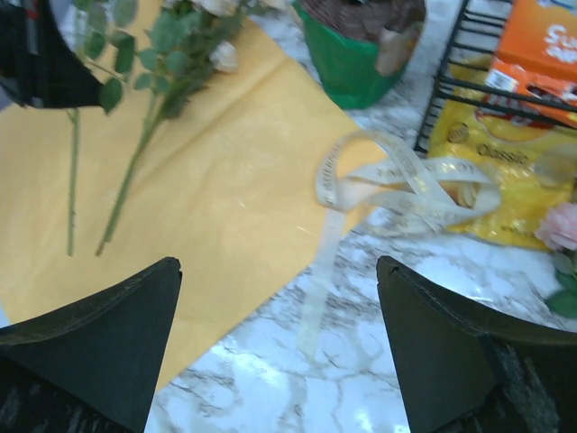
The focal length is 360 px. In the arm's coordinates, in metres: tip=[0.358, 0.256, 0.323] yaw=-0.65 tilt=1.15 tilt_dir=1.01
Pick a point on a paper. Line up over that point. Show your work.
Paper: pixel (221, 200)
Going straight down, the gripper lands at: (337, 298)
Error right in the picture ≈ -0.150 m
Error up in the picture ≈ 0.132 m
Picture right, in the arm's axes = (cos(yaw), sin(yaw)) = (cos(-0.65), sin(-0.65)) = (0.796, -0.605)
Picture up, in the arm's axes = (-sin(yaw), cos(yaw)) = (0.605, 0.796)
Move = error right · picture right + error up · picture up = -0.150 · (0.796, -0.605) + 0.132 · (0.605, 0.796) = (-0.040, 0.196) m
New position = tip + move = (0.358, 0.256) + (-0.040, 0.196) = (0.318, 0.452) m
Length of the move = √((-0.040)² + 0.196²) = 0.200 m
Lined up already (within 0.02 m)? 0.200 ≥ 0.02, so no
